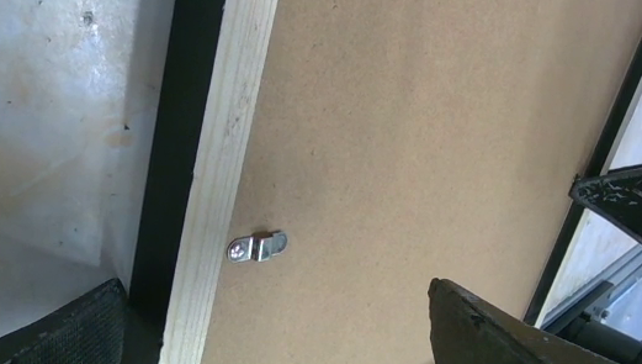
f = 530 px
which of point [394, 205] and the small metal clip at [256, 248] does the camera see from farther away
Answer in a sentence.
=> Of the two, point [394, 205] and the small metal clip at [256, 248], the farther is point [394, 205].
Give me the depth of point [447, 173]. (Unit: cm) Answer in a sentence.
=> In camera coordinates, point [447, 173] has a depth of 23.7 cm.
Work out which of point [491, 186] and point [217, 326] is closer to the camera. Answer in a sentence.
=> Of point [217, 326] and point [491, 186], the one nearer the lens is point [217, 326].
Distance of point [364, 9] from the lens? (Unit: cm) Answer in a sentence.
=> Relative to the camera, point [364, 9] sits at a depth of 16.3 cm.
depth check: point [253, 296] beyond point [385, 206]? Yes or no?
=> No
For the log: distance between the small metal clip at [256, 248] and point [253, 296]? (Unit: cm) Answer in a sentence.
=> The distance separating the small metal clip at [256, 248] and point [253, 296] is roughly 1.9 cm.
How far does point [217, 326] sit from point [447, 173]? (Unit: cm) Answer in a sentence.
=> Point [447, 173] and point [217, 326] are 12.3 cm apart.
